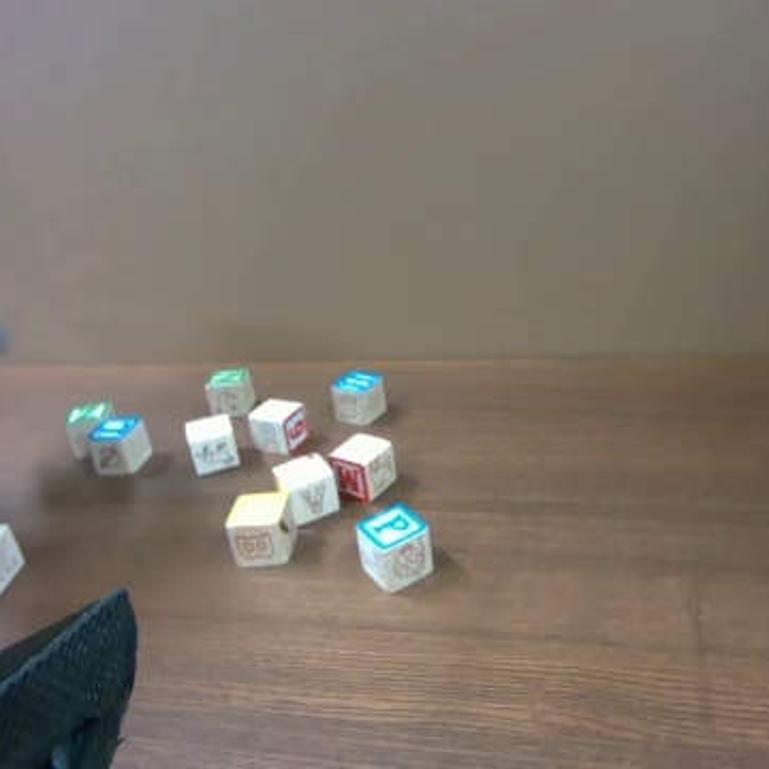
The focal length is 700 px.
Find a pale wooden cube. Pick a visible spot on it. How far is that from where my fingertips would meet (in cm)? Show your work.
Where the fingertips would meet: pixel (468, 637), depth ≈ 9.5 cm
Pale wooden cube: pixel (259, 524), depth ≈ 38.5 cm
Forward = object depth − fingertip depth = 38.5 − 9.5 = 29.0 cm
Right of the fingertips ≈ -11.7 cm
Down from the fingertips ≈ 4.4 cm
Straight-line distance = √(forward² + right² + down²) = √(29.0² + (-11.7)² + 4.4²) = 31.6 cm
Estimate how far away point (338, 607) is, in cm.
36.3
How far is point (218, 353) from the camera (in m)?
0.674
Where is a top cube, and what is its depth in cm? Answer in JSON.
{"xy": [359, 391], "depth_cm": 52.8}
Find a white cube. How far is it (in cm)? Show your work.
Position in the image: (302, 477)
Opposite edges: (298, 460), (317, 517)
Apparent span = √((317 − 298)² + (517 − 460)²) = 60 px
Actual span ≈ 3.7 cm
Distance = focal length × actual span ÷ apparent span = 700 × 3.7 ÷ 60 = 43.2 cm
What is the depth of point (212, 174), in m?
0.595
